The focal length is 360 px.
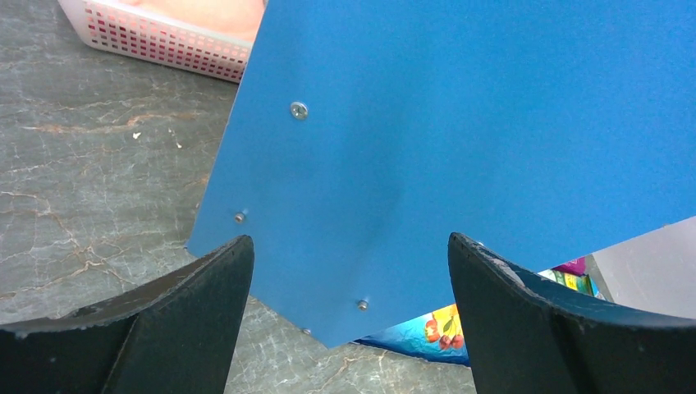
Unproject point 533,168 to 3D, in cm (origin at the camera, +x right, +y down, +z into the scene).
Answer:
(8.1, -1.3, 15.9)

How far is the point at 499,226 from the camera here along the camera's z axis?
0.189 metres

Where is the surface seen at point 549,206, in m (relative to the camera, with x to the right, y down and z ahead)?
(0.093, 0.004, 0.168)

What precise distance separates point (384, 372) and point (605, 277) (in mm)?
657

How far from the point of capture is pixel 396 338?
0.434 m

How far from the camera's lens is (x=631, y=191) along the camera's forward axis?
0.482 feet

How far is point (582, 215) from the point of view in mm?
164

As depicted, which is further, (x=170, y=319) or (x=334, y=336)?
(x=334, y=336)

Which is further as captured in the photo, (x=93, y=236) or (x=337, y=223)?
(x=93, y=236)

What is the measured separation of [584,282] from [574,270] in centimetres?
2.9

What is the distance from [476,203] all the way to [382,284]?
11.7 centimetres

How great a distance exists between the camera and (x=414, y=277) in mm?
251

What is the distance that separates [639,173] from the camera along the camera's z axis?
14.1 centimetres

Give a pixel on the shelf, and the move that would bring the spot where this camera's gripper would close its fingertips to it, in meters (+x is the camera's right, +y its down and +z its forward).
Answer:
(460, 123), offset (0.050, -0.052, 0.011)

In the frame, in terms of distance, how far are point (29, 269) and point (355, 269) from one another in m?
0.298

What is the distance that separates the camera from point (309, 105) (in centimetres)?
18.9

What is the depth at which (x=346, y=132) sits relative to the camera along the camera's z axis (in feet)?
0.625

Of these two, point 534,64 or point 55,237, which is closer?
point 534,64
